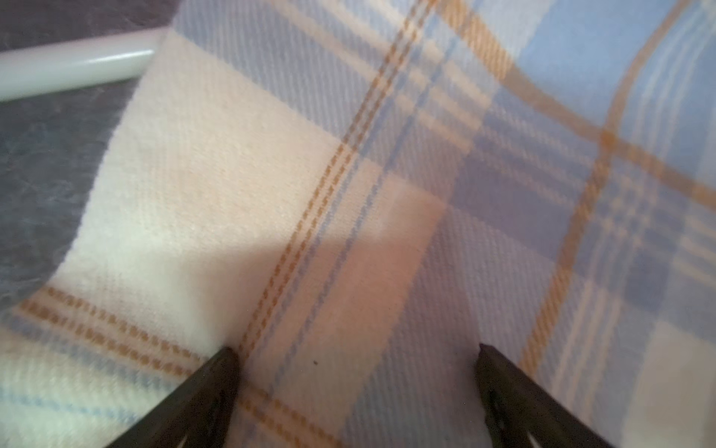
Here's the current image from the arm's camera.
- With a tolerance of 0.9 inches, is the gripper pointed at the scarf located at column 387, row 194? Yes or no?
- No
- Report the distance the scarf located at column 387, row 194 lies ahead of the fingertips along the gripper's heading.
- 3.0 centimeters
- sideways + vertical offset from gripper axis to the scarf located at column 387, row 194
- 1.2 centimeters right; 5.2 centimeters up
